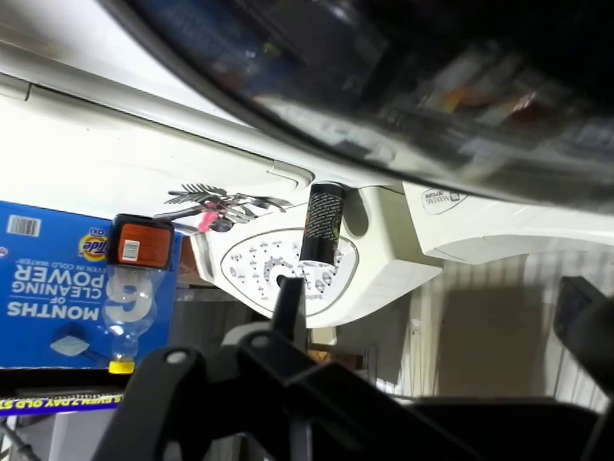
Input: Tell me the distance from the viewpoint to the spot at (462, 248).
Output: 46.3 centimetres
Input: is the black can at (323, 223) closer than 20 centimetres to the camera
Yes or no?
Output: no
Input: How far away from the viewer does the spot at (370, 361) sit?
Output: 101.7 centimetres
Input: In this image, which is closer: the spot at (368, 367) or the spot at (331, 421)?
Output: the spot at (331, 421)
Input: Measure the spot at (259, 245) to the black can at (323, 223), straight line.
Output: 22.5 centimetres
